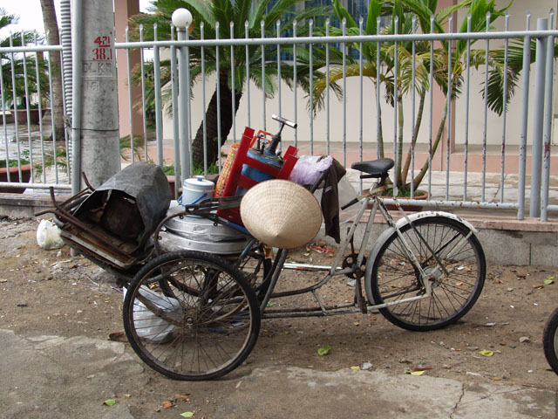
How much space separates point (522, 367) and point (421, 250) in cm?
94

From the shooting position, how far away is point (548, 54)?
16.5 ft

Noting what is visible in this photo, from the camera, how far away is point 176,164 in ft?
19.4

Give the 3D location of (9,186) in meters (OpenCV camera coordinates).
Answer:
(-2.98, -0.25, 7.07)

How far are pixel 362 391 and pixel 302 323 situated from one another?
107 centimetres

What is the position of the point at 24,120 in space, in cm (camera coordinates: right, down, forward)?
(-954, -332, 2405)

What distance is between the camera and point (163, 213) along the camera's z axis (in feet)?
12.9

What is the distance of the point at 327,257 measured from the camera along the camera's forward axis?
18.7 ft

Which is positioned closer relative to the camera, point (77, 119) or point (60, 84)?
point (77, 119)

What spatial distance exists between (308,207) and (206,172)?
2540mm

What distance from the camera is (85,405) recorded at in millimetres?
3361

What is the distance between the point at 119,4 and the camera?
1229 centimetres

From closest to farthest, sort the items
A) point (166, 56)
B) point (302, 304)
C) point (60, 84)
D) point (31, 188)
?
point (302, 304)
point (31, 188)
point (166, 56)
point (60, 84)

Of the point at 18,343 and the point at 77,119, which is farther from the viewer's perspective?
the point at 77,119

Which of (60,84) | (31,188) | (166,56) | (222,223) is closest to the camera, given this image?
(222,223)

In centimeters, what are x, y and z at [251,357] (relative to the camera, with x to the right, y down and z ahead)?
(-17, 90, 389)

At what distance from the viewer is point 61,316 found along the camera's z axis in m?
4.61

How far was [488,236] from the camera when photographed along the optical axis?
5363mm

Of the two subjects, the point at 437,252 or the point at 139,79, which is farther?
the point at 139,79

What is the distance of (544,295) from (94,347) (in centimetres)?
325

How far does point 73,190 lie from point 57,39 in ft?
41.5

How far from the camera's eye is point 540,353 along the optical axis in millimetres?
3834

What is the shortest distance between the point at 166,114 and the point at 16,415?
665 centimetres
